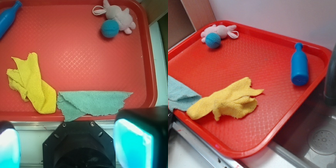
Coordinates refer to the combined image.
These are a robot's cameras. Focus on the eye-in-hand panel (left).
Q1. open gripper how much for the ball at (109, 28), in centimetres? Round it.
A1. About 4 cm

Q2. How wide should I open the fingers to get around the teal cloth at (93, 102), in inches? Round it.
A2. About 2 in

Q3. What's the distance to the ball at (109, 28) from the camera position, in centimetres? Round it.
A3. About 28 cm

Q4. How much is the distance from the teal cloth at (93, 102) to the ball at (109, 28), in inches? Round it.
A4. About 7 in

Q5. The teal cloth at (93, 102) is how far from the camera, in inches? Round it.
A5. About 11 in

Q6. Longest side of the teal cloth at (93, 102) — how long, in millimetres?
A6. About 151 mm

